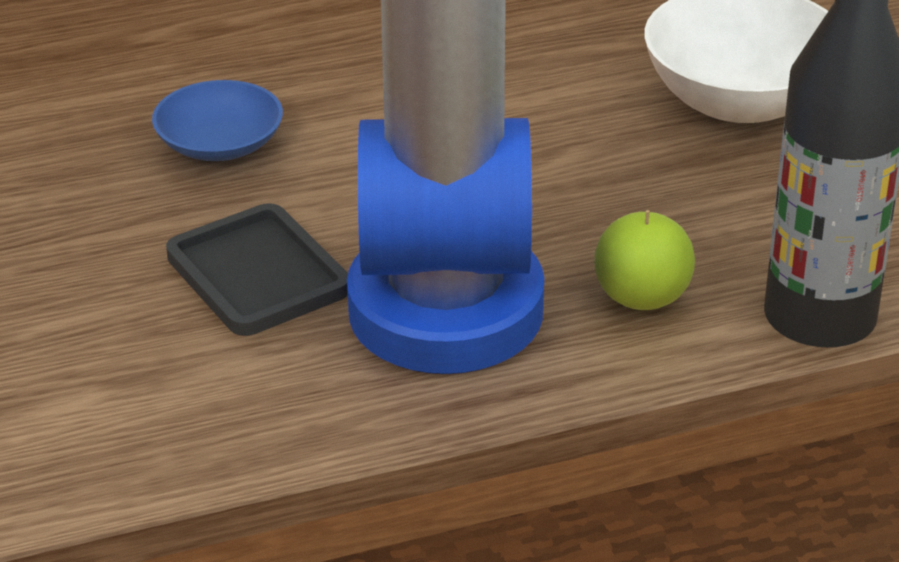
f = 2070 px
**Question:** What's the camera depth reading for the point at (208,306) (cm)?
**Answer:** about 141 centimetres

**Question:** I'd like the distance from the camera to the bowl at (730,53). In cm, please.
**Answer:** about 164 centimetres

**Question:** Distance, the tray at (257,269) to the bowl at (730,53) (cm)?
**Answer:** about 45 centimetres

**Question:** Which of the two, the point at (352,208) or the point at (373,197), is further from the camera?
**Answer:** the point at (352,208)

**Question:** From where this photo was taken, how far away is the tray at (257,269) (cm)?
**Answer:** about 144 centimetres

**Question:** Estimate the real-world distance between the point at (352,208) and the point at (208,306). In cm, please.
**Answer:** about 15 centimetres

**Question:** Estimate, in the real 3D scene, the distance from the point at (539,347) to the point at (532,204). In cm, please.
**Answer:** about 16 centimetres

